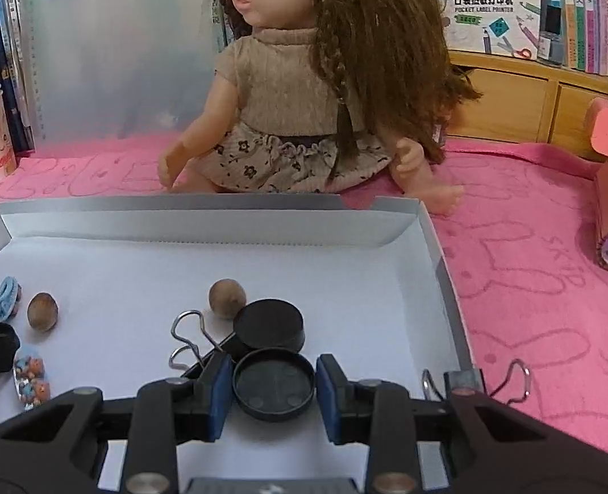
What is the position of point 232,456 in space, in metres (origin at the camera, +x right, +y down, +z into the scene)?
(-0.027, 0.082, 0.150)

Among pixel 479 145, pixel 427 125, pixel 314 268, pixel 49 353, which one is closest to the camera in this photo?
pixel 49 353

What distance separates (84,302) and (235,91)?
18.2 centimetres

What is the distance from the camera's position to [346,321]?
20.6 cm

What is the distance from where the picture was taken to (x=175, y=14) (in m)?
0.341

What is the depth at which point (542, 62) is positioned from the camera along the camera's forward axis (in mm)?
329

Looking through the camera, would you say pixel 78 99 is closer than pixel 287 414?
No

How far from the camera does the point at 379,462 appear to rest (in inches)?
2.48

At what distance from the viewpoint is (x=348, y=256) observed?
245mm

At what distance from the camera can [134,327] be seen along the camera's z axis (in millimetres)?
204

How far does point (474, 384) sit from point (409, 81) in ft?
0.622

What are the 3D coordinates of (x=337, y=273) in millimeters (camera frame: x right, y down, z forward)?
(18, 15, 234)

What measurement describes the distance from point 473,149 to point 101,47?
1.238 feet

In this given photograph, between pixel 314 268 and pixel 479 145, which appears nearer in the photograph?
pixel 314 268

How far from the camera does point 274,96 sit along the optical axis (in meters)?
0.288

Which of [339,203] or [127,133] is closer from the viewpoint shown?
[339,203]

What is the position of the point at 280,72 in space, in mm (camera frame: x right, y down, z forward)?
(-15, -122, 278)

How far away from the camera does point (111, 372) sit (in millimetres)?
181

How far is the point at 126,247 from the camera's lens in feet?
0.841

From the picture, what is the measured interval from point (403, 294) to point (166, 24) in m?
0.323

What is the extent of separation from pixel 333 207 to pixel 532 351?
13.6 centimetres

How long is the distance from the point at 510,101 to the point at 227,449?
0.371 meters

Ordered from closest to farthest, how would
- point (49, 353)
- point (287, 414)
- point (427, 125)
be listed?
point (287, 414), point (49, 353), point (427, 125)
